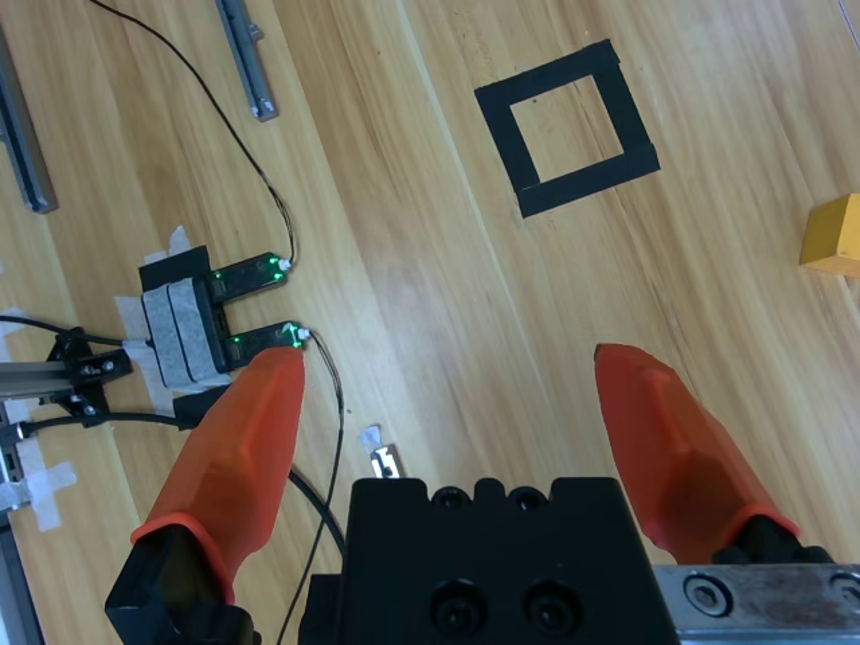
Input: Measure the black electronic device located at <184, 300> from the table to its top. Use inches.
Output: about 0.8 inches
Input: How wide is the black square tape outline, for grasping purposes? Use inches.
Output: about 4.0 inches
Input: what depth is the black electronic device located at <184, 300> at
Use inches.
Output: about 14.7 inches
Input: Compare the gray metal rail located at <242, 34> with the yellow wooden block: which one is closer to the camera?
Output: the yellow wooden block
